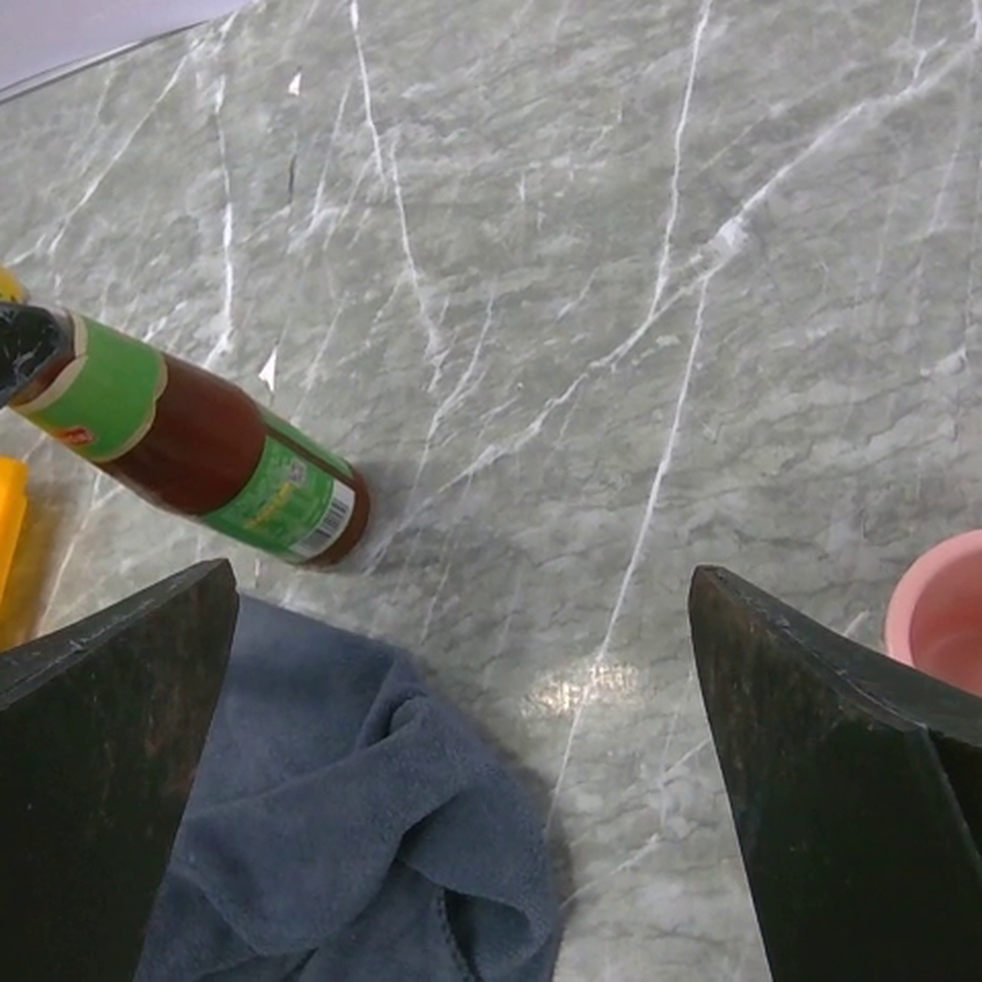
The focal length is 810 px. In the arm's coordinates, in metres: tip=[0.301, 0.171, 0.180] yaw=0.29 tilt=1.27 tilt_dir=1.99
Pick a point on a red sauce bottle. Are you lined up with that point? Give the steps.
Red sauce bottle: at (168, 428)
Going straight down, the gripper lands at: (654, 693)
Offset right in the image ≈ -0.122 m
Offset up in the image ≈ 0.072 m
Image right, in the arm's axes = (cos(yaw), sin(yaw)) = (cos(0.29), sin(0.29)) = (0.958, 0.286)
Image up, in the arm's axes = (-sin(yaw), cos(yaw)) = (-0.286, 0.958)
Move = offset right * image right + offset up * image up = -0.122 * (0.958, 0.286) + 0.072 * (-0.286, 0.958) = (-0.137, 0.034) m
Target = tip + move = (0.301, 0.171) + (-0.137, 0.034) = (0.164, 0.205) m
Distance to move = sqrt((-0.137)^2 + 0.034^2) = 0.141 m
Lined up (within 0.02 m)? 0.141 >= 0.02, so no
